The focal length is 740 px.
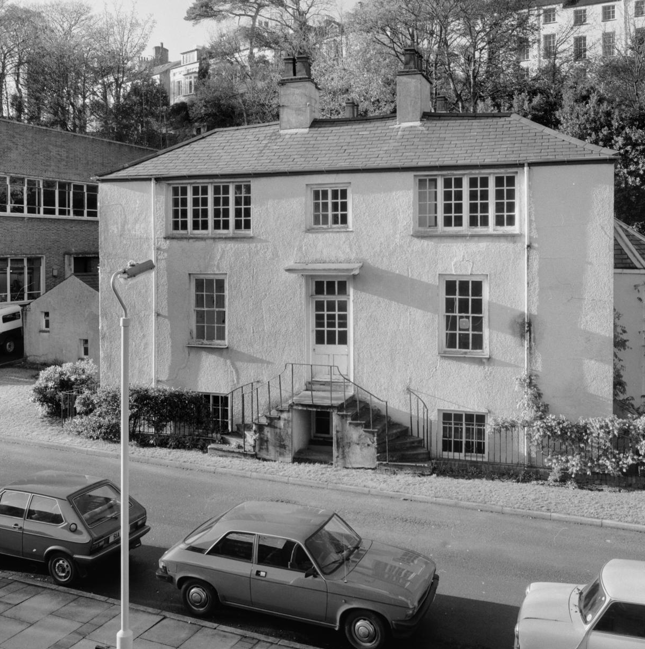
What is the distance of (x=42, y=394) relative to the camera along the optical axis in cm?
2182

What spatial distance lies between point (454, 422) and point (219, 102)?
35.7 metres

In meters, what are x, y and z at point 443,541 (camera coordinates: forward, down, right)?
(13.95, 3.95, 2.23)

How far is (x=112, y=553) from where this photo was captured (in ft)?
40.0

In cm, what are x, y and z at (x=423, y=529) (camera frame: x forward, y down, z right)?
(1457, 390, 194)

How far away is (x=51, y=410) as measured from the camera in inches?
868

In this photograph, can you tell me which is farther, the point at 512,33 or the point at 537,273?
the point at 512,33

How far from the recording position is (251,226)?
20.5m

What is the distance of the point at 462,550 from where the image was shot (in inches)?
531

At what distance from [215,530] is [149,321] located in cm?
1144

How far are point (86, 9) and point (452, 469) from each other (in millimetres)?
45122

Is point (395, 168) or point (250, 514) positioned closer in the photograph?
point (250, 514)

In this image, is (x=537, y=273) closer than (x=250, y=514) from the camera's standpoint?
No

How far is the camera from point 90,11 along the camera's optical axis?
50.0 metres

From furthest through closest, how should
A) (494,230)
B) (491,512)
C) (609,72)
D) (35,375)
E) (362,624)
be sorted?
(609,72), (35,375), (494,230), (491,512), (362,624)

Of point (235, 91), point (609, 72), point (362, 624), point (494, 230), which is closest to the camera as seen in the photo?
point (362, 624)

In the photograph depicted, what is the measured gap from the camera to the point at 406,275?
63.0ft

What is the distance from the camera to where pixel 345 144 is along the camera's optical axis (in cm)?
2014

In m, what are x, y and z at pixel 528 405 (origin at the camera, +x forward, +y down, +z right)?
(18.09, 1.94, 4.99)

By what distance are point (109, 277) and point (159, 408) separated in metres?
4.80

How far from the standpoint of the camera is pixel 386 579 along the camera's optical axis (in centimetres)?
1028

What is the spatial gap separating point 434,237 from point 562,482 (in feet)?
21.8

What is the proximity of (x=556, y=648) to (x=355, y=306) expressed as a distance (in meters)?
11.6
